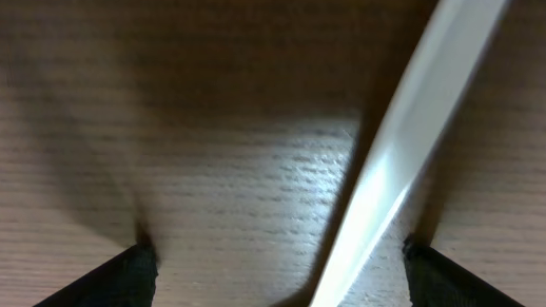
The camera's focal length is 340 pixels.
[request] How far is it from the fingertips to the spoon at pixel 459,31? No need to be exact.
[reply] The fingertips are 7 cm from the spoon at pixel 459,31.
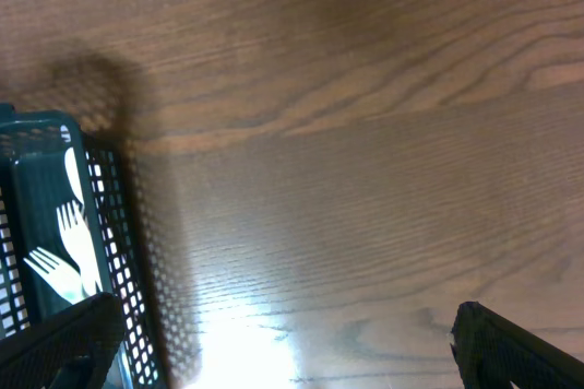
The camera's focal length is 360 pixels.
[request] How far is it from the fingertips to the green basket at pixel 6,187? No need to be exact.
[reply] The fingertips are 33 cm from the green basket at pixel 6,187.
